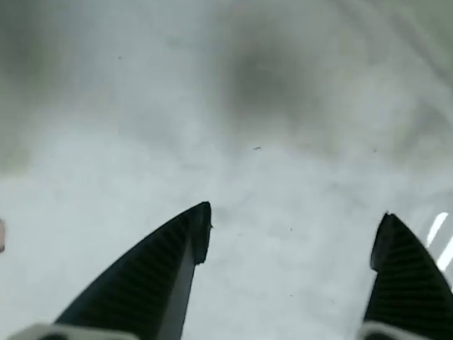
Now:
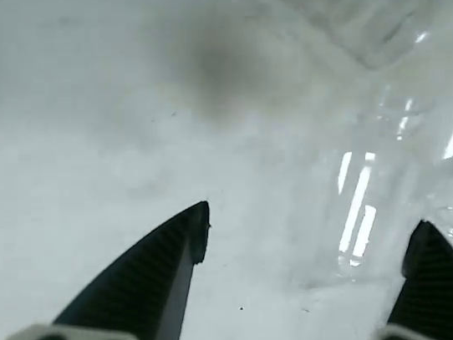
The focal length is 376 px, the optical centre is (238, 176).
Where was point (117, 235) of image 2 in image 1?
hidden
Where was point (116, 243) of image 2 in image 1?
hidden
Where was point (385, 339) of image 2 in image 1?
on the gripper
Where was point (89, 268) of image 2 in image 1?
hidden
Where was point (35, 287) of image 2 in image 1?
hidden
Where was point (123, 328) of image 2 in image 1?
on the gripper
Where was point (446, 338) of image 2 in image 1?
on the gripper
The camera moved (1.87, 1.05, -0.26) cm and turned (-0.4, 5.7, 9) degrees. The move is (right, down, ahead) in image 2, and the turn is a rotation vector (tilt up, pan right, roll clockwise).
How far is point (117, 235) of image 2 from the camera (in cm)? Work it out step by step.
In image 1: hidden, so can't triangulate
Depth by eye ≈ 17.2 cm
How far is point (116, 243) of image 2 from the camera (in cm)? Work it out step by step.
In image 1: hidden, so can't triangulate
Depth by eye ≈ 17.3 cm
